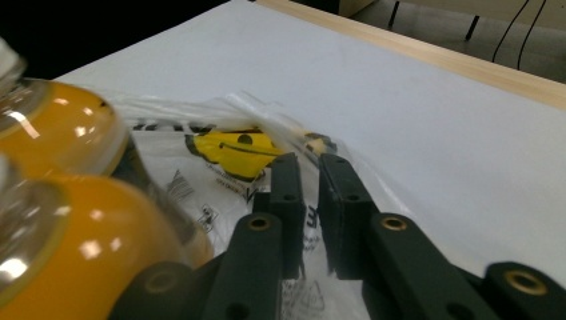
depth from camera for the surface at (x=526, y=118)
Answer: ~0.237 m
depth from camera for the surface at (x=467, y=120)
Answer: ~0.245 m
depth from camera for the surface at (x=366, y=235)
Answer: ~0.073 m
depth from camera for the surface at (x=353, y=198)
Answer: ~0.079 m
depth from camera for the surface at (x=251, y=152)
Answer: ~0.208 m
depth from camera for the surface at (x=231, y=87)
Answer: ~0.332 m
